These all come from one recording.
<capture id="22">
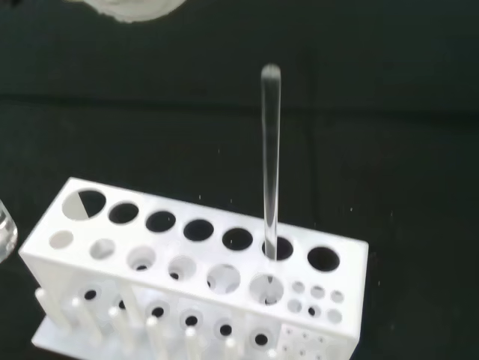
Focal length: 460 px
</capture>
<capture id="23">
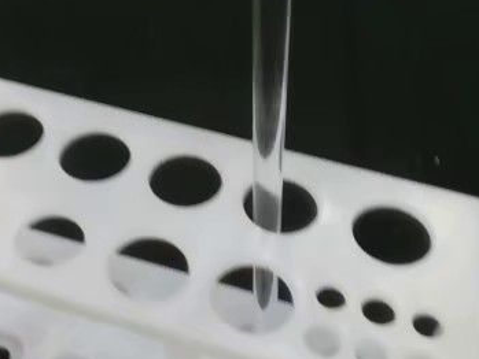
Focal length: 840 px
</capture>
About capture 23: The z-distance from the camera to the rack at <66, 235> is 334mm.
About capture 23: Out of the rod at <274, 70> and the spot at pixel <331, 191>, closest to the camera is the rod at <274, 70>.
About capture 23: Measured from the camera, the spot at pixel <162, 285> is 317mm away.
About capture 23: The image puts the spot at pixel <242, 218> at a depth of 236mm.
